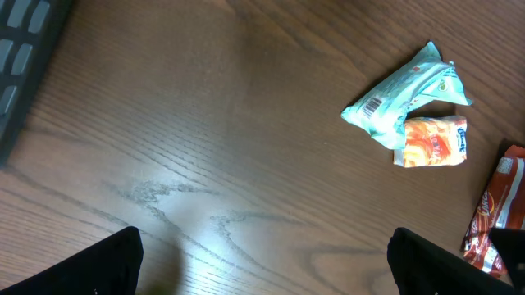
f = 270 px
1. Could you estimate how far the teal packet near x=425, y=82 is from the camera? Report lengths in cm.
About 26.1 centimeters
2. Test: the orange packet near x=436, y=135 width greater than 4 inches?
No
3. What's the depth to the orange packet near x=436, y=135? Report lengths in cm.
About 29.0 centimeters
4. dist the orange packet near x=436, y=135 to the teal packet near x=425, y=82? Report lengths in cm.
About 6.6 centimeters
